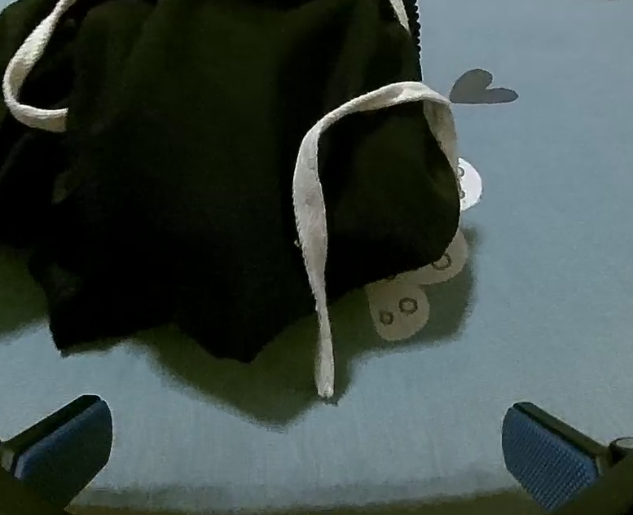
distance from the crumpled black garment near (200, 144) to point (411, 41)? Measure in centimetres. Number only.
10.3
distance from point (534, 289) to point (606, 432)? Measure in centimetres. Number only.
7.4
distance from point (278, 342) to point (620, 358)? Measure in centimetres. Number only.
15.2
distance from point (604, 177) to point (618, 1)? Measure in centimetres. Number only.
24.0
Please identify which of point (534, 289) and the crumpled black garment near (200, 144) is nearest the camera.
crumpled black garment near (200, 144)
